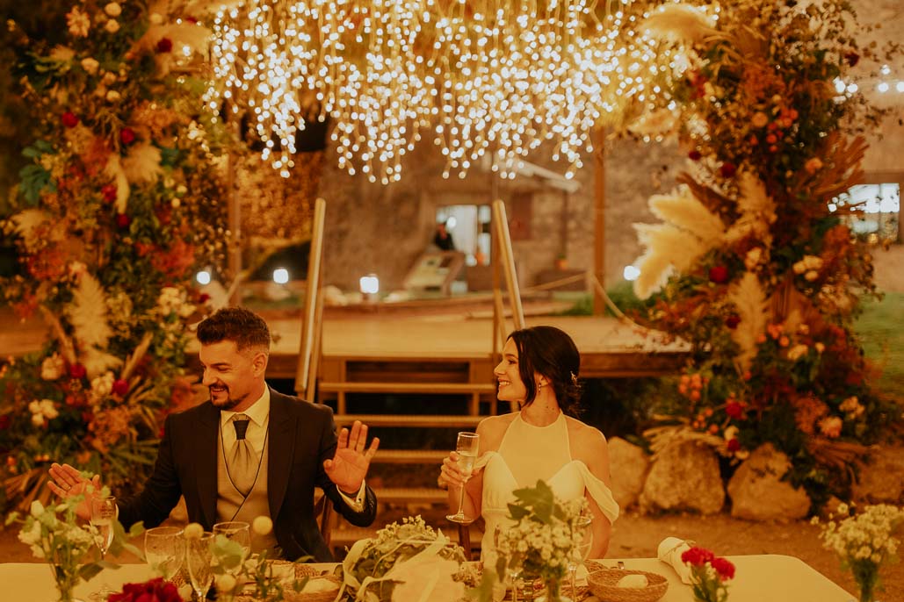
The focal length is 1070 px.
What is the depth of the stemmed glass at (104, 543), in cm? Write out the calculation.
Endpoints: (105, 496), (97, 601)
Real size ≈ 23.9 cm
Size in the image = sqrt((105 - 97)^2 + (601 - 496)^2) = 105 px
Depth = focal length * real size / size in the image = 1070 * 23.9 / 105 = 243.6 cm
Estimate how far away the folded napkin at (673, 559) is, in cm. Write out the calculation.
Endpoints: (682, 539), (682, 583)
Real size ≈ 11.3 cm
Size in the image = 583 - 539 = 44 px
Depth = focal length * real size / size in the image = 1070 * 11.3 / 44 = 274.8 cm
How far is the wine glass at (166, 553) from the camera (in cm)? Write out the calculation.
Endpoints: (168, 526), (168, 580)
Real size ≈ 11.3 cm
Size in the image = 580 - 526 = 54 px
Depth = focal length * real size / size in the image = 1070 * 11.3 / 54 = 223.9 cm
